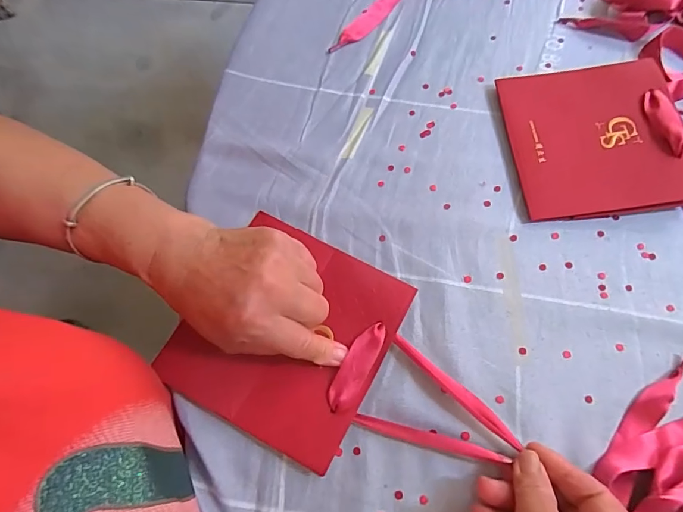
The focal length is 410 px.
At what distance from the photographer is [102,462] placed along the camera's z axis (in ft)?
0.71

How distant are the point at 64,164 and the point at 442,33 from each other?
34.1 cm

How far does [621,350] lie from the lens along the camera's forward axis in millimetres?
286

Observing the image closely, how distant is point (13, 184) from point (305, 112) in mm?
212

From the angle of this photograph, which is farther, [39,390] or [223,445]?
[223,445]

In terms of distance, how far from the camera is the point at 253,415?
274mm

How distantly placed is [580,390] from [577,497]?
7.5 centimetres

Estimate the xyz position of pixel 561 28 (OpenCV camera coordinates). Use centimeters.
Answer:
(22.0, -22.7, 39.7)

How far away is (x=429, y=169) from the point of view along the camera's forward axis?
1.120 feet

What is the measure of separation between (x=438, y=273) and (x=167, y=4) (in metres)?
1.87

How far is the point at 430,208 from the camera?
329 millimetres

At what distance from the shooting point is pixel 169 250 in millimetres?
265

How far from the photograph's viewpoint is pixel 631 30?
384mm

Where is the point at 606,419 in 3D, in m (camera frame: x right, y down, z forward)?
(0.182, 0.112, 0.272)

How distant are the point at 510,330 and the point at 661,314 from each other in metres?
0.12

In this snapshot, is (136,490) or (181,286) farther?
(181,286)

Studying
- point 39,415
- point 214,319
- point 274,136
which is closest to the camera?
point 39,415

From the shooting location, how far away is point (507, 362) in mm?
285

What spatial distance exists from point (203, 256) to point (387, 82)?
23.0 cm

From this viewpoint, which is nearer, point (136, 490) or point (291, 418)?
point (136, 490)

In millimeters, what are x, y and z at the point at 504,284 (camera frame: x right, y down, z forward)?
(124, 22, 305)

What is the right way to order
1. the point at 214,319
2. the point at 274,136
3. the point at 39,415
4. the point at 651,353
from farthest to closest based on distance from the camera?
the point at 274,136 → the point at 651,353 → the point at 214,319 → the point at 39,415

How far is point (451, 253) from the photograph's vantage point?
31.5cm
